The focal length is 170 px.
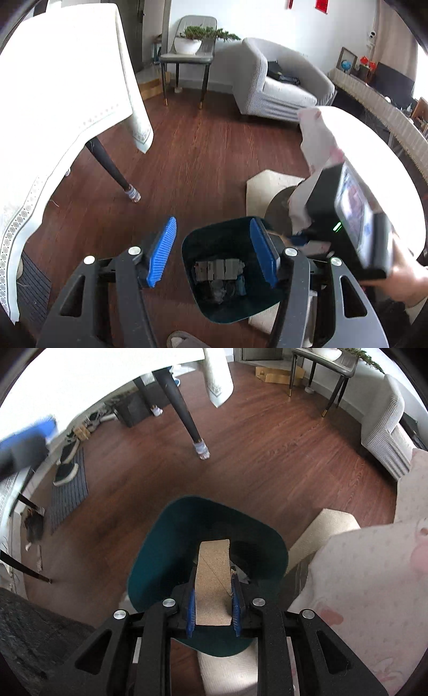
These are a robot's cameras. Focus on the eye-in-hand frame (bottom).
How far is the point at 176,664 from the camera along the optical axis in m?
0.42

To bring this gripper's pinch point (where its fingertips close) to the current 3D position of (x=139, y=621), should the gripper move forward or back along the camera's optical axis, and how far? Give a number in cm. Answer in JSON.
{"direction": "back", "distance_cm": 6.3}

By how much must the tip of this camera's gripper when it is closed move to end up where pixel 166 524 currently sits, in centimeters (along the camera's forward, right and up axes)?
(16.2, -8.7, 4.5)

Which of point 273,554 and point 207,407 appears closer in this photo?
point 273,554

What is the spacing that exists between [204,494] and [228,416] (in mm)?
515

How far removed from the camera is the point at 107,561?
553 mm

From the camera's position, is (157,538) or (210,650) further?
(157,538)

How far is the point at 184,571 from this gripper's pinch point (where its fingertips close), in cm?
38.6

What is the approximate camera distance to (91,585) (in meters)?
0.53

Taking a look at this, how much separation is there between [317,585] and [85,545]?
825 mm

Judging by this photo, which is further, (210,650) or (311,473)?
(311,473)

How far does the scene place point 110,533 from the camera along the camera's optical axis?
1.926 ft

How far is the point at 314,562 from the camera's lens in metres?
0.13

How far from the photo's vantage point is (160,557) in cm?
32.3

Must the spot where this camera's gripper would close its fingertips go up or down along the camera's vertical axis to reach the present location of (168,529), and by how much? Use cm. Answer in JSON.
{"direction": "up", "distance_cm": 3.3}

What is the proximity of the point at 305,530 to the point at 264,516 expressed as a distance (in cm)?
16.3

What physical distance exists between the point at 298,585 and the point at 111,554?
65.1 cm

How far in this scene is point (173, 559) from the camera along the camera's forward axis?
0.39 metres

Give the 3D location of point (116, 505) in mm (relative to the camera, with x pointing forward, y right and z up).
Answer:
(623, -421, 98)

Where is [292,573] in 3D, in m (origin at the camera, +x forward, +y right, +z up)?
(0.372, 0.199, -0.114)

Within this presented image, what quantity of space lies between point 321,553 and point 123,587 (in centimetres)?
62.1

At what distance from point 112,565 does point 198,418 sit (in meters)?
0.83

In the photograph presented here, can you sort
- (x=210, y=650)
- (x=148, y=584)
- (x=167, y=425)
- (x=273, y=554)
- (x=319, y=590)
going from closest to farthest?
(x=319, y=590) < (x=210, y=650) < (x=273, y=554) < (x=148, y=584) < (x=167, y=425)

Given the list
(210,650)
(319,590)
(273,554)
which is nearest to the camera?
(319,590)

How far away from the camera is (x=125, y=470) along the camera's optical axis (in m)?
0.68

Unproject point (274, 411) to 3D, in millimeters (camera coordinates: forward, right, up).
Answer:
(740, 358, 685)

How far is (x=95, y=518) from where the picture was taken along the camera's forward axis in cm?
61.8
